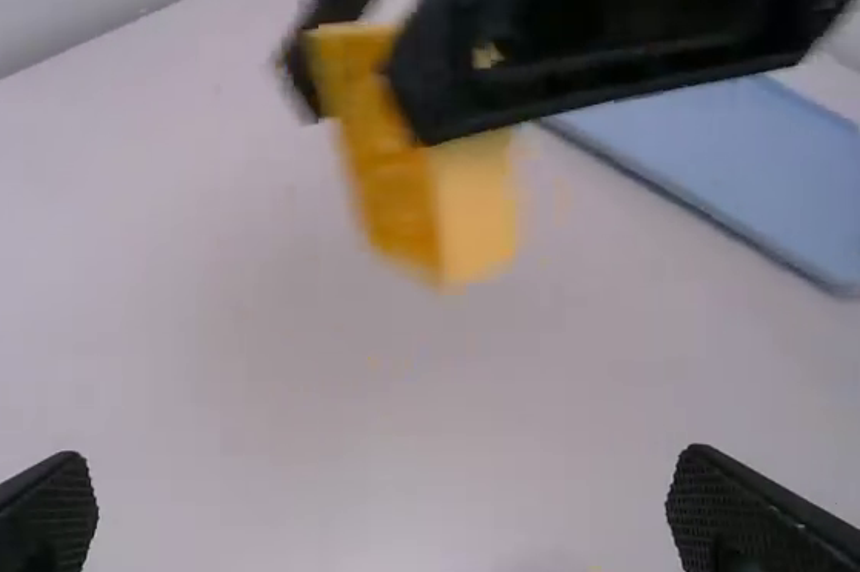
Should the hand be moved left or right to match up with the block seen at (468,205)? right
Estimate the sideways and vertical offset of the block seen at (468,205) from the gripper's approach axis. right by 0.6 inches, up by 1.4 inches
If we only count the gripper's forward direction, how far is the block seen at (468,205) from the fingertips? 1.0 inches
